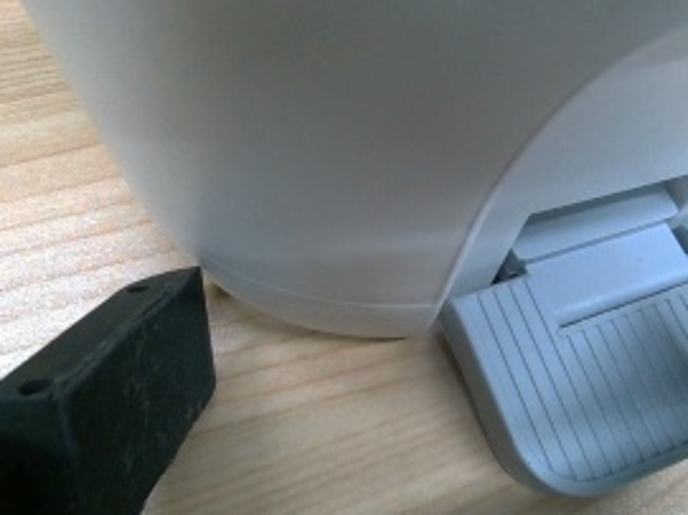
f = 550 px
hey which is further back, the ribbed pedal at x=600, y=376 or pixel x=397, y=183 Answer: The more distant is the ribbed pedal at x=600, y=376.
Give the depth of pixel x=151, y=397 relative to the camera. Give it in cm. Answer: 7.5 centimetres, roughly.
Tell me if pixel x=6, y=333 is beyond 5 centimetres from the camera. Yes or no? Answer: yes
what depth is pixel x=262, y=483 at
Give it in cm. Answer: 9.7 centimetres, roughly.
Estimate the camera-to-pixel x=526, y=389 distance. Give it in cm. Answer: The depth is 9.2 centimetres.
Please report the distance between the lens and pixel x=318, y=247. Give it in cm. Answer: It's 7.8 centimetres away.
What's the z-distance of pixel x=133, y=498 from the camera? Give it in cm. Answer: I'd estimate 7.1 centimetres.
